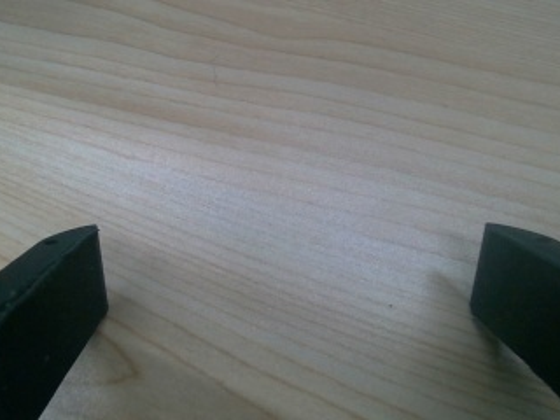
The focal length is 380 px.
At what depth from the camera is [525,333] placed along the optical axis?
0.08 m

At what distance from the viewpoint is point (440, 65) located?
0.17 m

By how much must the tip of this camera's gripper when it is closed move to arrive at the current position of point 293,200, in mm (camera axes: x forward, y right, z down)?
(28, 5, -10)

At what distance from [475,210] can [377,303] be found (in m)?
0.05

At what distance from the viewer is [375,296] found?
0.13 m

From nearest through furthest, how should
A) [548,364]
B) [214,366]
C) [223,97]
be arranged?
[548,364], [214,366], [223,97]

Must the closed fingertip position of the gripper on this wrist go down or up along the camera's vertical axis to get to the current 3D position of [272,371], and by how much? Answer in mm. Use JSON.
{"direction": "down", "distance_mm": 43}

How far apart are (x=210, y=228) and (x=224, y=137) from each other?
0.125 feet

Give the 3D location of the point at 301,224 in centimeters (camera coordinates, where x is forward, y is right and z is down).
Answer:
(13.7, 0.7, 0.5)

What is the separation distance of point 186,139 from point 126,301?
0.214 ft

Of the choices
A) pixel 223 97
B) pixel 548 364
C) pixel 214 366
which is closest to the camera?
pixel 548 364

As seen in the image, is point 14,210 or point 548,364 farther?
point 14,210

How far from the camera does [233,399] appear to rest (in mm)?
113

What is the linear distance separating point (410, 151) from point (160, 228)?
0.10 meters

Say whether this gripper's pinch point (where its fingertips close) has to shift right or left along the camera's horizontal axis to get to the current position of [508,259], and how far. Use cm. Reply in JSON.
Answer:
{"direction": "right", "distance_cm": 5.0}

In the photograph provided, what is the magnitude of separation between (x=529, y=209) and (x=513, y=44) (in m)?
0.08

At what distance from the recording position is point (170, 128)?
14.9cm

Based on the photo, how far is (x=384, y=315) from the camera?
0.12 m

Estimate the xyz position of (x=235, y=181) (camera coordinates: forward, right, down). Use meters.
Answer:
(0.142, -0.017, -0.011)

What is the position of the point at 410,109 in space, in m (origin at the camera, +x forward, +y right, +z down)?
(0.158, 0.052, -0.041)

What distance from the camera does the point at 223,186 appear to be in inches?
5.55

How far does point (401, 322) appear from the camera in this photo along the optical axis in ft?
0.41

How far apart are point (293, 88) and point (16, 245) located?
12.2 centimetres

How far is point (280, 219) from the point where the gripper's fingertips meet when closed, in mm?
25

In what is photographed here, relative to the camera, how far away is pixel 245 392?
0.11 metres

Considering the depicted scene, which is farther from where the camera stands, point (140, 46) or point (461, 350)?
point (140, 46)
